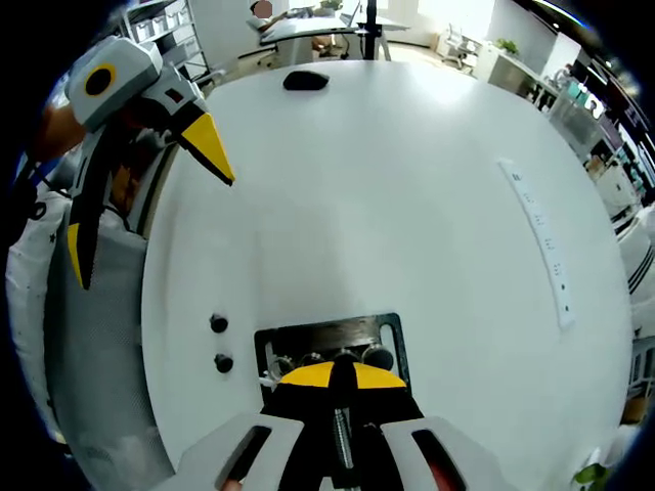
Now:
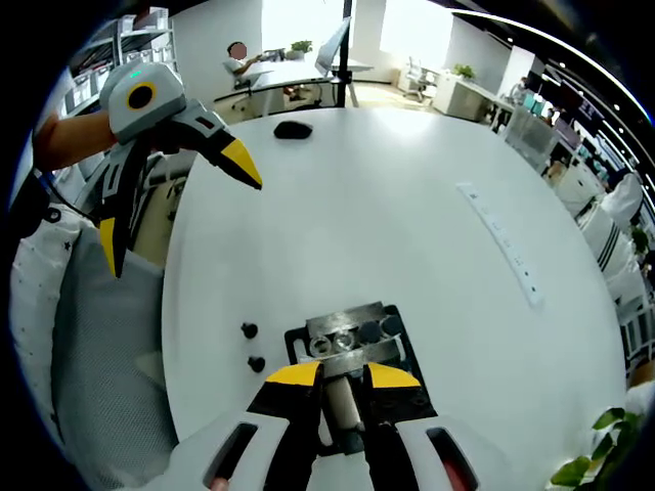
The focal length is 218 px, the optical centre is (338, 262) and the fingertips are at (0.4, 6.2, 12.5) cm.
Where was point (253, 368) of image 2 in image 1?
[218, 368]
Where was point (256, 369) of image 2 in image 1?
[221, 370]
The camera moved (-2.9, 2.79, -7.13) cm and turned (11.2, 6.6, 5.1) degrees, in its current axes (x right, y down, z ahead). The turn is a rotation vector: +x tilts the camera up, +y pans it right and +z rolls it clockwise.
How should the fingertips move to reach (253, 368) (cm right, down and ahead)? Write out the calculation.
Same point in image 1: (218, 368)
Lens distortion: too large to triangulate
Depth ≈ 20.1 cm
Right of the camera ≈ -9.0 cm
Down from the camera ≈ 11.3 cm
From the fingertips = (right, down, depth) - fingertips = (-9.0, 11.3, 20.1) - (0.4, 6.2, 12.5) = (-9.4, 5.1, 7.6) cm
Would closing now pinch that exact spot? no
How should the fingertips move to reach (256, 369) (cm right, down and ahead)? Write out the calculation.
Same point in image 1: (221, 370)
Lens distortion: too large to triangulate
Depth ≈ 20.2 cm
Right of the camera ≈ -8.8 cm
Down from the camera ≈ 11.5 cm
From the fingertips = (right, down, depth) - fingertips = (-8.8, 11.5, 20.2) - (0.4, 6.2, 12.5) = (-9.2, 5.3, 7.7) cm
Would closing now pinch that exact spot? no
